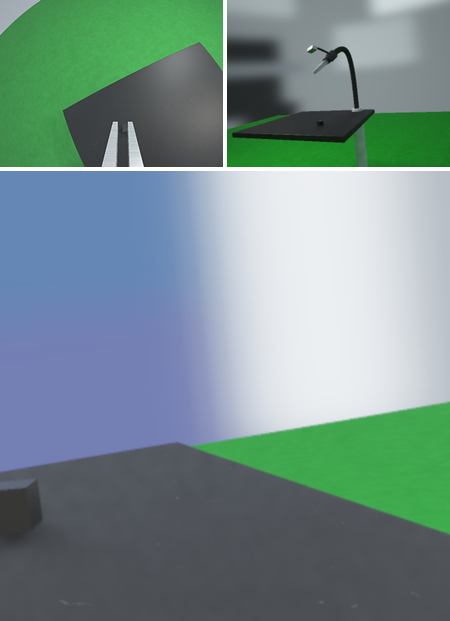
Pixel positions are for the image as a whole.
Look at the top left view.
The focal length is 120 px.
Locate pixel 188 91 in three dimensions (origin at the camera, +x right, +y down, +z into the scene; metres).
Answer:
(0.295, 0.027, 0.415)

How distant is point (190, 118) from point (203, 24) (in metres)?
1.853

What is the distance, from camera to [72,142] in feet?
3.839

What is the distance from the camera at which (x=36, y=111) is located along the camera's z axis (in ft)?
4.657

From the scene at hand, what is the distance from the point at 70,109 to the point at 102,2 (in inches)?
87.47

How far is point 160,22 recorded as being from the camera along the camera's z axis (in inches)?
60.30

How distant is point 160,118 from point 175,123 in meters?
0.056

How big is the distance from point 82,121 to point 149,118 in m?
0.256

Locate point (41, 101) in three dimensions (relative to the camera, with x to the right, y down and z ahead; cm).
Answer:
(-93.0, 21.4, 145.3)

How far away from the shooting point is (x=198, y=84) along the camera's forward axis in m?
0.415

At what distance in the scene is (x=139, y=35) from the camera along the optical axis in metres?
1.506

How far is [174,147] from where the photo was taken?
352 mm

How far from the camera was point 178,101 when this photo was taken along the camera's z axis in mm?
412

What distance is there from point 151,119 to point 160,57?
3.582 feet

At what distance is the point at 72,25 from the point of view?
1.886m

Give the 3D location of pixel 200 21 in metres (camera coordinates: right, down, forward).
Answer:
(1.347, -1.026, 1.433)

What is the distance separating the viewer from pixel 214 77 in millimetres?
408
